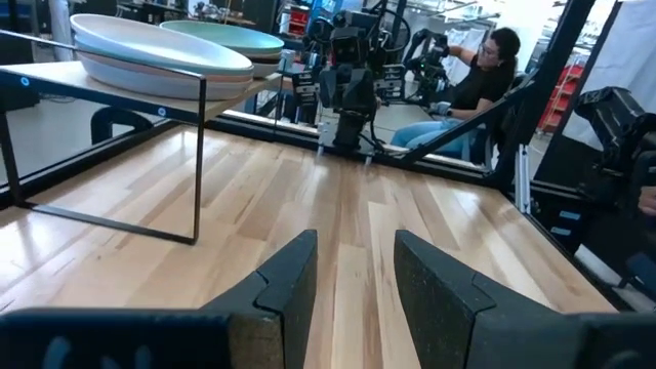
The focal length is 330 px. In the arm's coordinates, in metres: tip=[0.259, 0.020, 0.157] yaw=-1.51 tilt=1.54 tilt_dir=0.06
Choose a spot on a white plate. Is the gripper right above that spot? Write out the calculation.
White plate: pixel (174, 87)
Spot straight below the gripper: below the picture
Offset right in the picture: about -0.160 m
Offset up in the picture: about 0.224 m
Picture right, in the arm's axes = (cos(yaw), sin(yaw)) = (cos(-1.51), sin(-1.51)) = (0.061, -0.998)
Picture up, in the arm's axes = (-sin(yaw), cos(yaw)) = (0.998, 0.061)
Move = offset right * picture right + offset up * picture up = -0.160 * (0.061, -0.998) + 0.224 * (0.998, 0.061) = (0.214, 0.173) m
Target = tip + move = (0.259, 0.020) + (0.214, 0.173) = (0.473, 0.193) m
Distance to move = sqrt(0.214^2 + 0.173^2) = 0.275 m
Lined up (within 0.02 m)? 0.275 >= 0.02, so no
